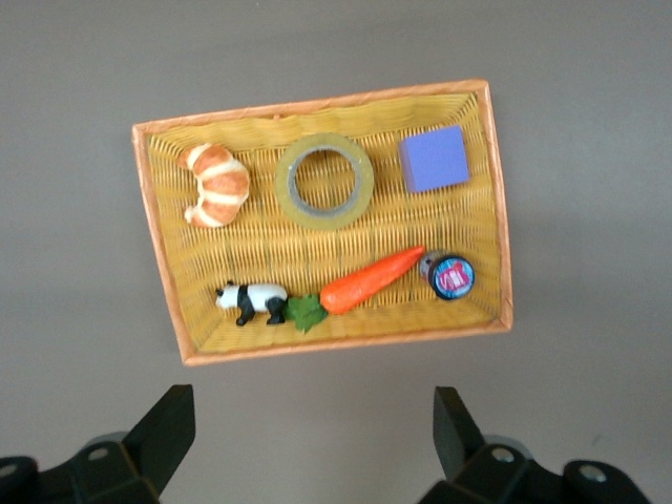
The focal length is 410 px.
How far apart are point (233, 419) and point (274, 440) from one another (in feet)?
0.204

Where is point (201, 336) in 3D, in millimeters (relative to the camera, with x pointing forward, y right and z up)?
(504, -171, -99)

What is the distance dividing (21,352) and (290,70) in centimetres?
51.0

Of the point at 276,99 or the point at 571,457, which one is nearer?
the point at 276,99

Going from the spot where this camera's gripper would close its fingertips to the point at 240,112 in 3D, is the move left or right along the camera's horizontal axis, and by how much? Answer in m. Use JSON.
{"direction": "left", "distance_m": 0.098}

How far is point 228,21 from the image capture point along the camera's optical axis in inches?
18.87

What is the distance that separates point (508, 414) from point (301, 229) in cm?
37.0

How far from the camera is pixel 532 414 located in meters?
0.542

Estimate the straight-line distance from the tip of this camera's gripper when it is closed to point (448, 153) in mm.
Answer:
350

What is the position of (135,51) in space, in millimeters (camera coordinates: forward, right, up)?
(485, -245, 246)

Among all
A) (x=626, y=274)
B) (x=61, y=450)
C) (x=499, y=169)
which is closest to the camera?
(x=499, y=169)

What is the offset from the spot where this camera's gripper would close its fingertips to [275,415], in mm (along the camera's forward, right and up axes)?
(379, -75, -150)

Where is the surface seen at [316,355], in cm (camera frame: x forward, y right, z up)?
(53.3, -3.0, -12.9)

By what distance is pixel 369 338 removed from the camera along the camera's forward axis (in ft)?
1.576

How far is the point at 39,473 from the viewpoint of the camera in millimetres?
103

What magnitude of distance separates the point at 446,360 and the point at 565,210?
0.797 feet

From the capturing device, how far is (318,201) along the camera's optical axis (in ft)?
1.662

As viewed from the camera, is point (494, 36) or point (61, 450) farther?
point (61, 450)

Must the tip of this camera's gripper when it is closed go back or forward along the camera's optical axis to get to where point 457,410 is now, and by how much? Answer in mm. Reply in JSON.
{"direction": "back", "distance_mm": 34}

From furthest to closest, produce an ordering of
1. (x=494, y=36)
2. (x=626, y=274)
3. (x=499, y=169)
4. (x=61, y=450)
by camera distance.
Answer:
1. (x=61, y=450)
2. (x=626, y=274)
3. (x=494, y=36)
4. (x=499, y=169)

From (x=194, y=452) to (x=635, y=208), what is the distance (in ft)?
2.157

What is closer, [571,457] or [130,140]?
[130,140]

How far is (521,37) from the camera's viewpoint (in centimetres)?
47.8

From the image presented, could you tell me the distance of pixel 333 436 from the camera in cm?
54.5

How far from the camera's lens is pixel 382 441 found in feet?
1.788

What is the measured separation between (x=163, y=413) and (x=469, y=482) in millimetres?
92

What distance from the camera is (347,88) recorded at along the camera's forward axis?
0.490m
